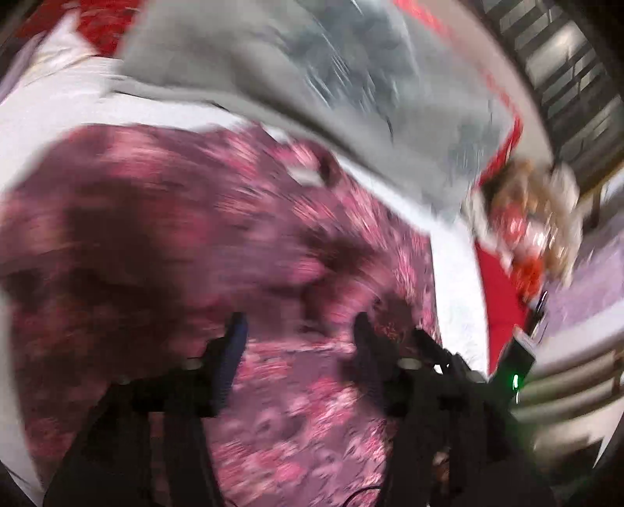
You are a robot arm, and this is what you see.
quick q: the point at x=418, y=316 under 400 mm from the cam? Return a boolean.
true
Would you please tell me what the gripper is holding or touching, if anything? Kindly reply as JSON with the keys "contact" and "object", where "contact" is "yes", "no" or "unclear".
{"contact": "unclear", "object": "the dark pink patterned cloth lies right at the fingers, but whether they touch it can't be made out"}
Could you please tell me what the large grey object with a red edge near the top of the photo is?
It appears to be a grey pillow with a darker pattern and red trim.
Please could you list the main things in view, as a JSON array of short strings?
["patterned fabric item", "pillow", "white sheet", "red cloth", "plastic bag with orange and red contents", "black gripper fingers", "small green light"]
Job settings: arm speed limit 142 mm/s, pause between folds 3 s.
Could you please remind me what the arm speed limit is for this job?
142 mm/s
